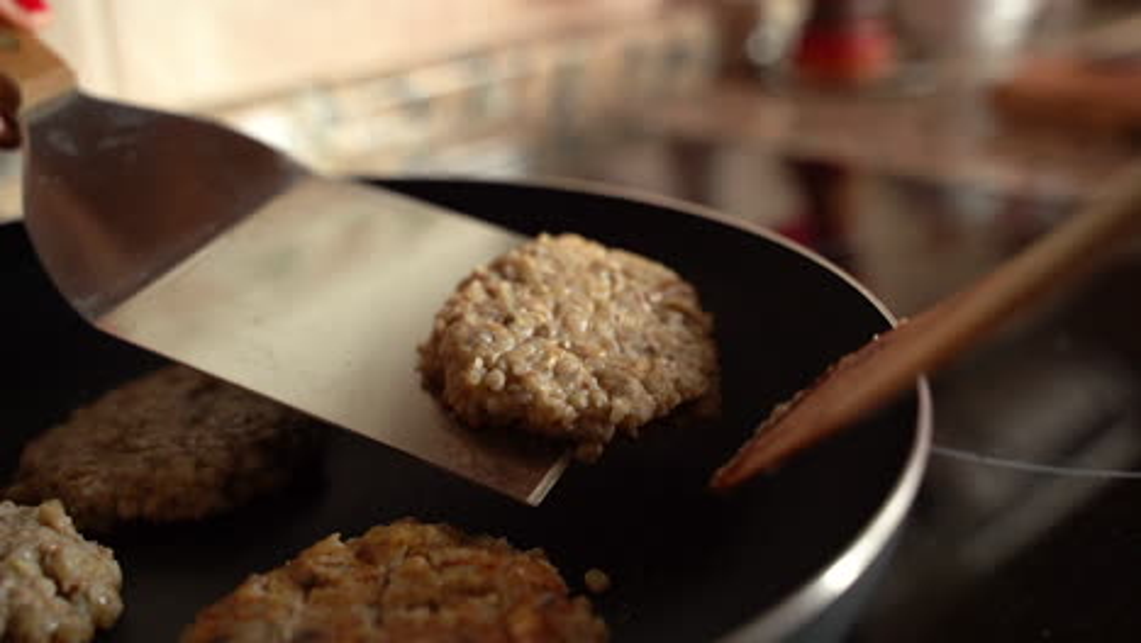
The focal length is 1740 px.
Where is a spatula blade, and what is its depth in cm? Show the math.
Position in the image: (264, 276)
Edge pixels: (30, 144), (561, 456)
Span in the image = √((561 − 30)² + (456 − 144)²) = 616 px
True span ≈ 15.2 cm
Distance from the camera = focal length × true span ÷ span in the image = 1740 × 15.2 ÷ 616 = 42.9 cm
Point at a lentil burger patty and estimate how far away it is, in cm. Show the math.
Position in the image: (164, 451)
Edge pixels: (15, 473), (318, 427)
Span in the image = √((318 − 15)² + (473 − 427)²) = 306 px
True span ≈ 7.4 cm
Distance from the camera = focal length × true span ÷ span in the image = 1740 × 7.4 ÷ 306 = 42.1 cm
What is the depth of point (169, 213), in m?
0.43
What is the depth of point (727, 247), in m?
0.46
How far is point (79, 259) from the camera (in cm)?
41.6
